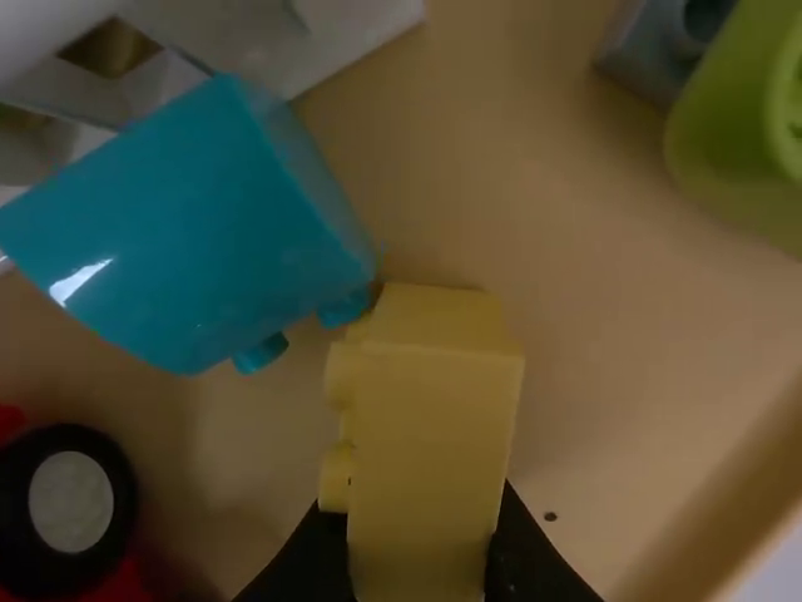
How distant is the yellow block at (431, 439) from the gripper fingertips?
Around 0.040 m

